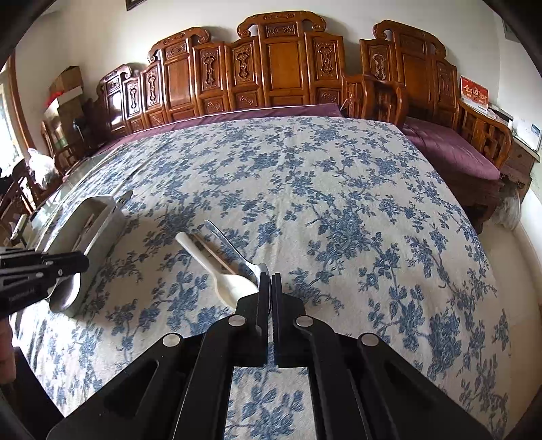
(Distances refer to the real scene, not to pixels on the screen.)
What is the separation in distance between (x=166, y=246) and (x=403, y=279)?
291 mm

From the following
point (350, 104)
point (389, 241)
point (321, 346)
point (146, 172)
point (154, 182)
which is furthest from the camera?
point (350, 104)

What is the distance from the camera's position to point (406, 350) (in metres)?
0.14

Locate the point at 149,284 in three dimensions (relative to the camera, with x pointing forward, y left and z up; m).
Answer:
(0.215, 0.145, -0.067)

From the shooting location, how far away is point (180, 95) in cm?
111.4

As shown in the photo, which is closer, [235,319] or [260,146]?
[235,319]

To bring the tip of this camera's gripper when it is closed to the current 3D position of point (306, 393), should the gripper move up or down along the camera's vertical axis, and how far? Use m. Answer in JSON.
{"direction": "down", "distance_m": 0.096}

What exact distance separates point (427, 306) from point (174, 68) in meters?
1.66

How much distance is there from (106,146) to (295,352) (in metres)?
1.97

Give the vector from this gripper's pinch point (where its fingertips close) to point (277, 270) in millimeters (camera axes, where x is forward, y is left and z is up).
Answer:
(86, -7, -7)

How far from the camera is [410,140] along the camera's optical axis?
1.960 ft

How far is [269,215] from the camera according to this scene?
10.78 inches

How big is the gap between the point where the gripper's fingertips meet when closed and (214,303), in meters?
0.10

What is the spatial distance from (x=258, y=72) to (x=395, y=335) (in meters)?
1.33

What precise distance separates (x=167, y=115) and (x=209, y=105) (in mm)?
345

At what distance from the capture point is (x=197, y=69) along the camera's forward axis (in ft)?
3.29

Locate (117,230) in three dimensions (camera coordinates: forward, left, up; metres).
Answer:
(0.275, 0.250, -0.003)

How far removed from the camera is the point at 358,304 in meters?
0.18

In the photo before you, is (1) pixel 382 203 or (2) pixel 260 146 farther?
(2) pixel 260 146

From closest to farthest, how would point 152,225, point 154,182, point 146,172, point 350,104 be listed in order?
point 152,225
point 154,182
point 146,172
point 350,104

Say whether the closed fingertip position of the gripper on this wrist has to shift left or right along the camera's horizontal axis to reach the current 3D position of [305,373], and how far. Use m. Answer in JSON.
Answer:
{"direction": "right", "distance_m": 0.028}

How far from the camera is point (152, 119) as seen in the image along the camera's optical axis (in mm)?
1229

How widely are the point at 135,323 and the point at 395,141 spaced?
0.61m

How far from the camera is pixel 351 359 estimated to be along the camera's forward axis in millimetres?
63

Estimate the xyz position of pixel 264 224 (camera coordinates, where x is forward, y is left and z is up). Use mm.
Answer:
(263, 7, 5)

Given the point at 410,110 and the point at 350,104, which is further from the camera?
the point at 410,110

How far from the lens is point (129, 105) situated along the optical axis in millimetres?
1177
